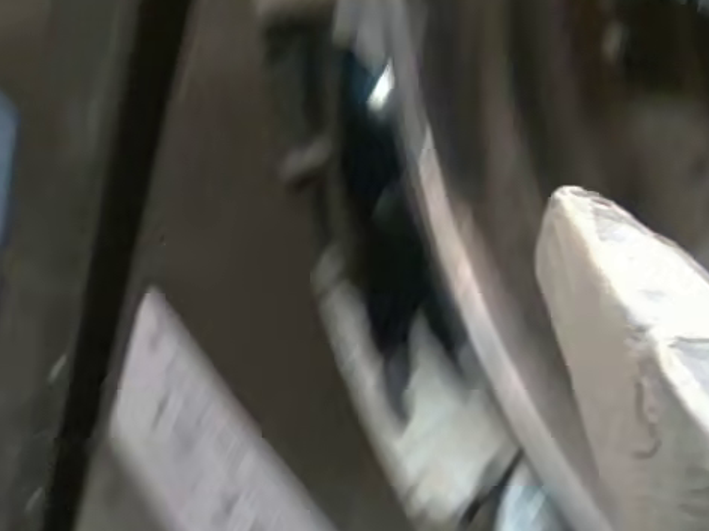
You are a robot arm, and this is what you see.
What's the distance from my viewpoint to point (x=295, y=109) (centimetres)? I'd say 33.4 centimetres.
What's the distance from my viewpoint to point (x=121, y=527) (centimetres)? I'd say 49.7 centimetres.
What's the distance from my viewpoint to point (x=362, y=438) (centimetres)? I'd say 33.7 centimetres.
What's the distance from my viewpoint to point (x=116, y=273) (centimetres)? I'd say 55.3 centimetres.
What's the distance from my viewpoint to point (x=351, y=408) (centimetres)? I'd say 33.8 centimetres.
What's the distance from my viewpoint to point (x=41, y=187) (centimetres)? I'd say 52.1 centimetres.
